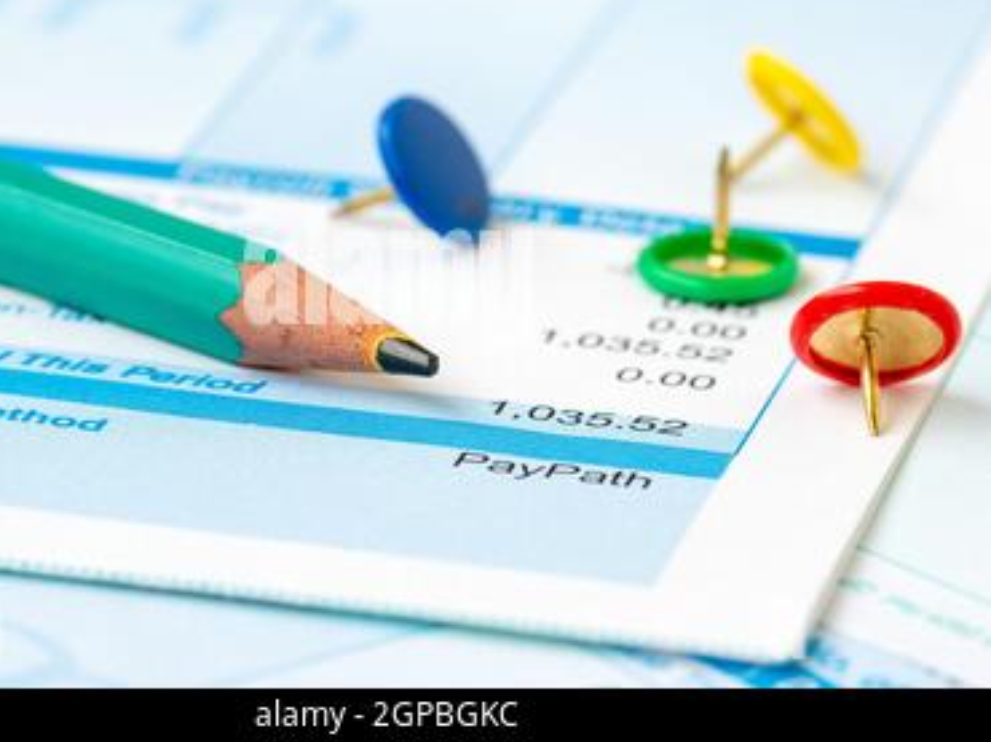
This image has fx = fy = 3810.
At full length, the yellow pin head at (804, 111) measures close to 1.0 cm.
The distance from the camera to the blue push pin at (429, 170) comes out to 23.6 cm.
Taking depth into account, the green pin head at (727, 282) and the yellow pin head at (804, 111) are 2.3 cm apart.
